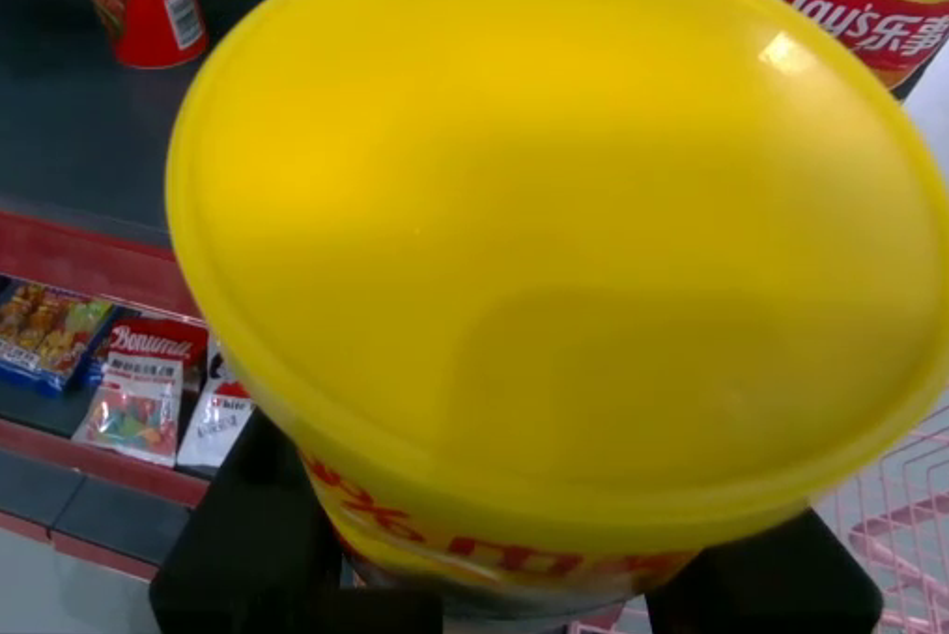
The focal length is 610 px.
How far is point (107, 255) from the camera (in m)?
0.33
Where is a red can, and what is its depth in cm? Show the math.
Pixel: (150, 15)
Opposite edges: (105, 27), (204, 27)
Apparent span = 204 - 105 = 99 px
True span ≈ 6.2 cm
Distance from the camera = focal length * true span / apparent span = 610 * 6.2 / 99 = 38.2 cm
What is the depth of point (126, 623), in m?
1.03
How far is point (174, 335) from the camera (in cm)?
72.8
